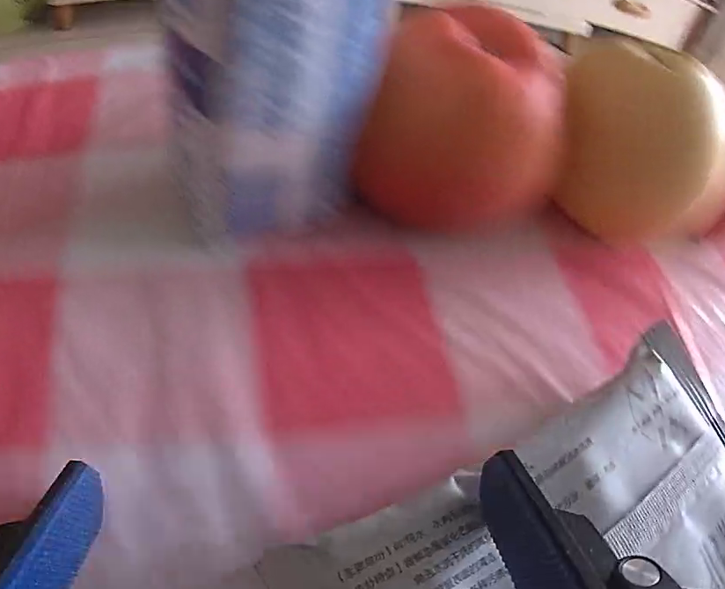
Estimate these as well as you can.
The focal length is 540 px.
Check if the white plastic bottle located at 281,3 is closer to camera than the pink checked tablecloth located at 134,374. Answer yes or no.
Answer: yes
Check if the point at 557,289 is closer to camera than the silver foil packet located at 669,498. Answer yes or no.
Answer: no
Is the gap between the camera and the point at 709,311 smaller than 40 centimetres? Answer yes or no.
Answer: yes
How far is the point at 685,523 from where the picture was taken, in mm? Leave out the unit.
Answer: 131
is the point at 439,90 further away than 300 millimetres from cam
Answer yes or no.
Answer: no
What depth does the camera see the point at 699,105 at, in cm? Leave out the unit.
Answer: 15
